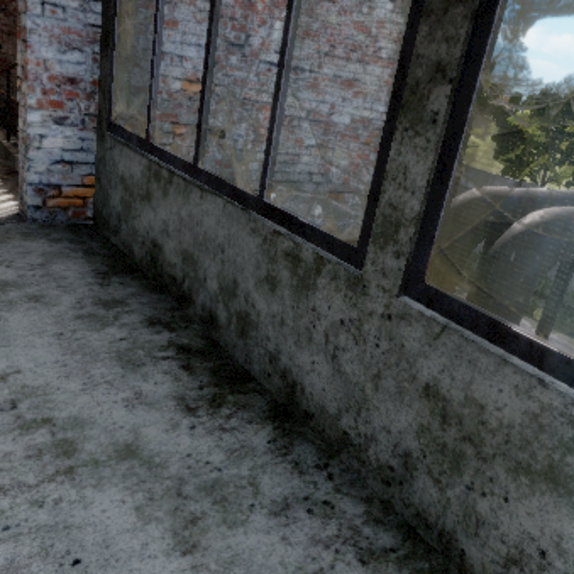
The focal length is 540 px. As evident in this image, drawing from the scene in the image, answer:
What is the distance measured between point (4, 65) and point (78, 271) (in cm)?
1149

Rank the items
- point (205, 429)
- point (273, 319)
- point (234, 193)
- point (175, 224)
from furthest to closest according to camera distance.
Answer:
1. point (175, 224)
2. point (234, 193)
3. point (273, 319)
4. point (205, 429)

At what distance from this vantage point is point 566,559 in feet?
5.14

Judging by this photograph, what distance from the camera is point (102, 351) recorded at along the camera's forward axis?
2850 mm

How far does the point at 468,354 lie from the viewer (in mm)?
1775

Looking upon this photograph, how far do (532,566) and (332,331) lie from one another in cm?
110

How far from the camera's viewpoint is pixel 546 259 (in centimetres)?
523

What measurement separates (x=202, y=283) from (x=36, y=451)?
137 cm

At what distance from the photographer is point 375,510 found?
2098 millimetres

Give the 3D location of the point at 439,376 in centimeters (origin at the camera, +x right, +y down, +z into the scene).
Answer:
(54, 31, 188)

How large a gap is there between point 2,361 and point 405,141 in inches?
82.5

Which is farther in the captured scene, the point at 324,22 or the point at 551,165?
the point at 551,165

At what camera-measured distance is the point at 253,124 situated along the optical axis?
5261 mm

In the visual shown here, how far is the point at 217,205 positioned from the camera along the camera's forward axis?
300 cm

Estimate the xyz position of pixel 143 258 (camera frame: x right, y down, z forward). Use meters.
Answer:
(-1.02, -0.21, 3.92)

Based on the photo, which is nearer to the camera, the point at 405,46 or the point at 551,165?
the point at 405,46

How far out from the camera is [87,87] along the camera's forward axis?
4291mm

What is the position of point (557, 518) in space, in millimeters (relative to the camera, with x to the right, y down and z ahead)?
(802, 683, 1576)

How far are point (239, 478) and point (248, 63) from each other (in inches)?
157

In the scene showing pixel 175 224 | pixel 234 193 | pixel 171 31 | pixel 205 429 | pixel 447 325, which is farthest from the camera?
pixel 171 31

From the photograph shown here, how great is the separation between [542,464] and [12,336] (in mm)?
2521

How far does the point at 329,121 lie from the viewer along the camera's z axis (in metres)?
5.77

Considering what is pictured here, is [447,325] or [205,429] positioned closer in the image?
[447,325]
